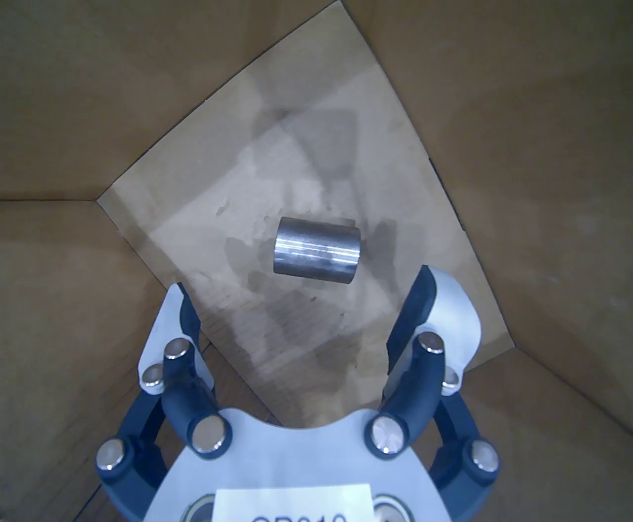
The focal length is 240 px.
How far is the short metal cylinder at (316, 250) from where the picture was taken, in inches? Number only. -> 5.1
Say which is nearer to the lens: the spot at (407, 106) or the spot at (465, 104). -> spot at (465, 104)
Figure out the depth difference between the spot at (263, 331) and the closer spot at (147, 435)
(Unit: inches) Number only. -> 4.8
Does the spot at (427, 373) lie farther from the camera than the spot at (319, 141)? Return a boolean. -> False
